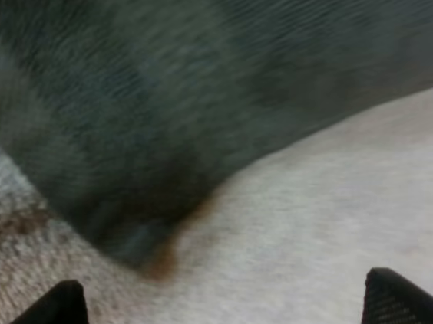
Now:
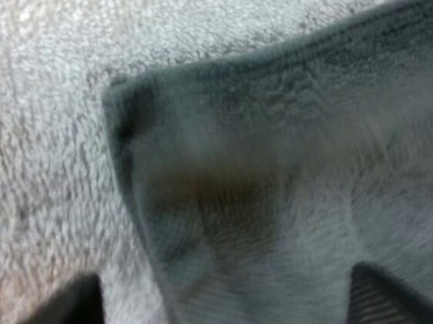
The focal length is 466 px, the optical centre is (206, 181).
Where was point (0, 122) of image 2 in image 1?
out of view
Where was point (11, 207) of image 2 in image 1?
out of view
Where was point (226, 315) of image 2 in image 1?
out of view
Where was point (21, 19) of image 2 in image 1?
out of view
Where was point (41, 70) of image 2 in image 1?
out of view
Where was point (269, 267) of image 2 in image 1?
out of view
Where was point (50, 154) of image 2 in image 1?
out of view
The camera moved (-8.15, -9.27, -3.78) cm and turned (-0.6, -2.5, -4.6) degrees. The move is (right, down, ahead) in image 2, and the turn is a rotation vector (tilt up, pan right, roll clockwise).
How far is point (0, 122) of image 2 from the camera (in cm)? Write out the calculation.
In image 1: out of view, so can't triangulate
Estimated depth ≈ 11.8 cm
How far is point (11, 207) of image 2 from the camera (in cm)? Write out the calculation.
In image 1: out of view, so can't triangulate
Estimated depth ≈ 12.4 cm
